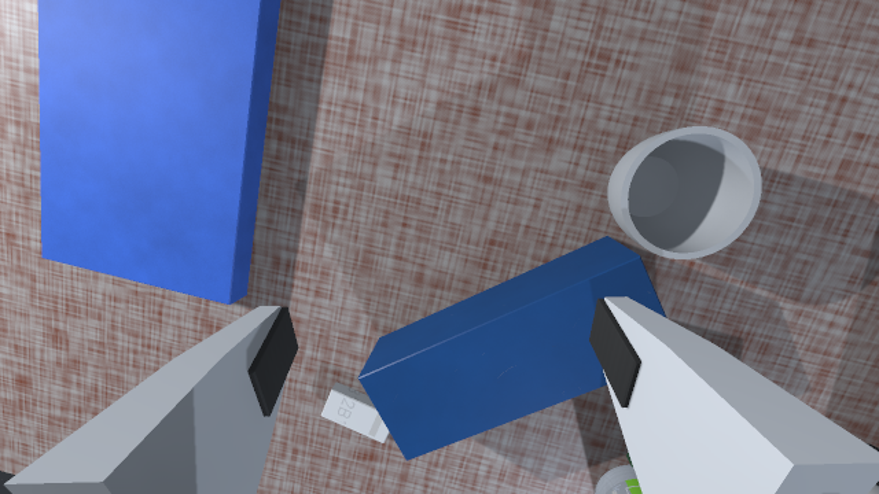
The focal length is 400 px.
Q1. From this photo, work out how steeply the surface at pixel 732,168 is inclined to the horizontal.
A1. 86°.

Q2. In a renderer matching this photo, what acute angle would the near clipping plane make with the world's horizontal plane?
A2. 14°.

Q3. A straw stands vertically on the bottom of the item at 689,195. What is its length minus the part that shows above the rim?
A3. 58 millimeters.

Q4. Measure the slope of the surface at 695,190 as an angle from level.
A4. 70°.

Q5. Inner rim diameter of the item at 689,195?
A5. 66 millimeters.

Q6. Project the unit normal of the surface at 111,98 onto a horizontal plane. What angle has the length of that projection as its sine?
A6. 0°.

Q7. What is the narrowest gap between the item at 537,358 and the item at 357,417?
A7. 16 millimeters.

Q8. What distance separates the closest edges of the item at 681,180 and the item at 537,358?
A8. 5 millimeters.

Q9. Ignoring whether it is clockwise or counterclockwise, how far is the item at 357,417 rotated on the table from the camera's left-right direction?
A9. 23°.

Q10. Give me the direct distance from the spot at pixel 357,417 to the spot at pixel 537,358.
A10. 167 millimeters.

